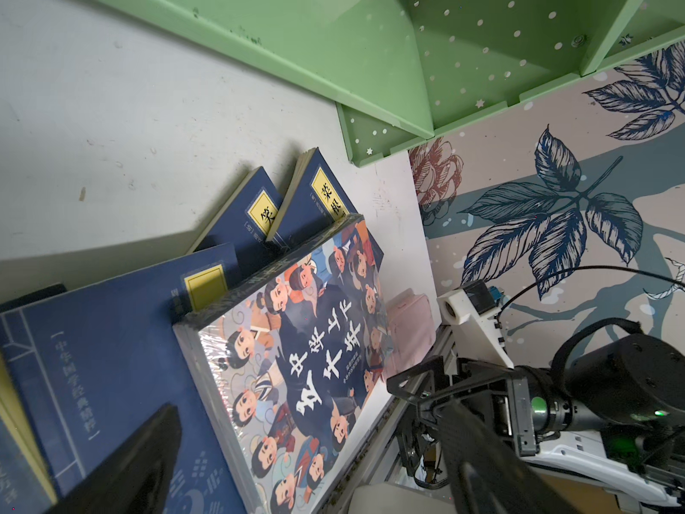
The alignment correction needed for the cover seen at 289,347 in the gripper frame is 1 cm to the left and 7 cm down.
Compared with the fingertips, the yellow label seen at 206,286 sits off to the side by 7 cm to the left.
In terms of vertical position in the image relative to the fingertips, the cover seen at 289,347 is further up.
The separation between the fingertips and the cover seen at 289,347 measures 13 cm.
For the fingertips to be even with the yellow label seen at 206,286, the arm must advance 10 cm.
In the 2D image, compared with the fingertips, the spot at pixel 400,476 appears lower.
